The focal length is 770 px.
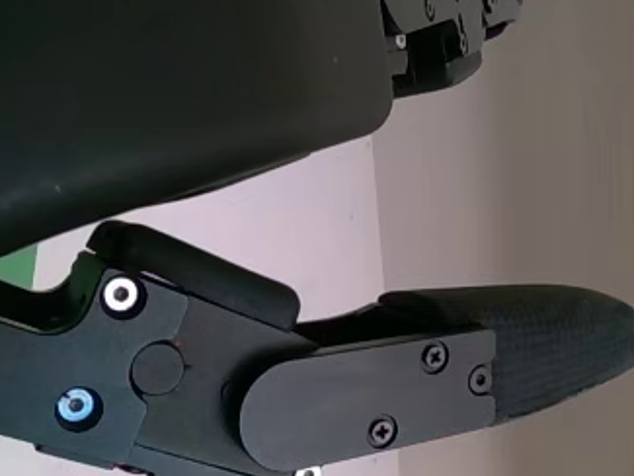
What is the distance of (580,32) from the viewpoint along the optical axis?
0.575 m

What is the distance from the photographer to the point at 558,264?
614 mm

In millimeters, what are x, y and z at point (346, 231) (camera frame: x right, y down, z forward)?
(21, -4, 553)

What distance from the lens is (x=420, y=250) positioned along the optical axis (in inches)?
25.29

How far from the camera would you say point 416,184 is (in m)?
0.632

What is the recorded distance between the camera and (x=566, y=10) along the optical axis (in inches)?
22.62

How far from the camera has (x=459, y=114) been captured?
0.612m

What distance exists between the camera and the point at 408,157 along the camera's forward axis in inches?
24.78

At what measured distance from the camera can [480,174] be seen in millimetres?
617

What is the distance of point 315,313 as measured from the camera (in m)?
0.484

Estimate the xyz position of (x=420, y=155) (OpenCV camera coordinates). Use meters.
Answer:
(0.084, -0.066, 0.626)

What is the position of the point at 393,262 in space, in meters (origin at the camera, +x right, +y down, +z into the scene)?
(0.065, 0.021, 0.651)
